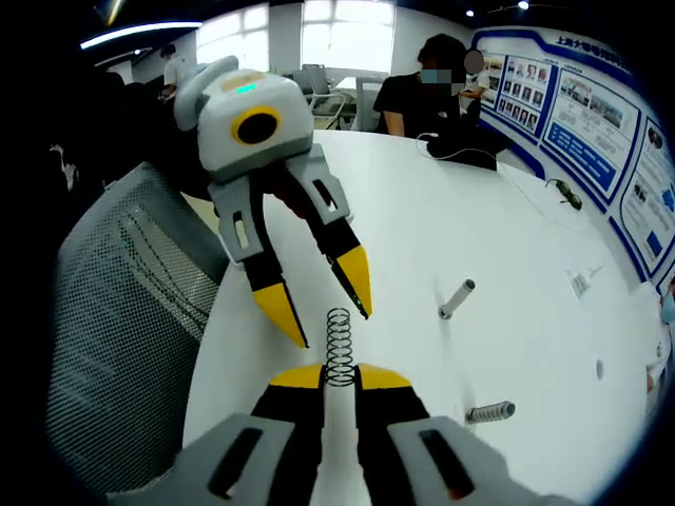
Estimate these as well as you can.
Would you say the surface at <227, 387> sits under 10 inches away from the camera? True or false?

True.

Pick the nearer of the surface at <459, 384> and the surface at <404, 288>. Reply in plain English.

The surface at <459, 384> sits closer.

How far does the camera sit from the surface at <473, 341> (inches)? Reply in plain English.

It's 7.7 inches away.

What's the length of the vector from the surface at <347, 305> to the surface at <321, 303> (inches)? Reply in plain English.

About 1.1 inches.

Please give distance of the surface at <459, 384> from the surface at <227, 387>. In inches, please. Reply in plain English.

That's roughly 8.5 inches.

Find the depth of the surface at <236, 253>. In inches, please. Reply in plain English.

The depth is 5.2 inches.

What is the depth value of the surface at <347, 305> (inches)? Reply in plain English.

I'd estimate 8.7 inches.

